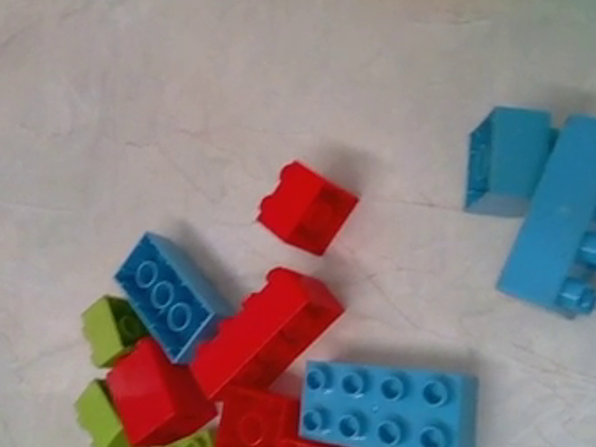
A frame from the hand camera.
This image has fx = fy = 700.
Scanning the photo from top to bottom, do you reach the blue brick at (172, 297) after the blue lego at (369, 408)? no
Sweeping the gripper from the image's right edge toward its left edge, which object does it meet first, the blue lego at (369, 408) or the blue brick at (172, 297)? the blue lego
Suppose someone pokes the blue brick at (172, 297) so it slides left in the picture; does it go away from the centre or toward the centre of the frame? away from the centre
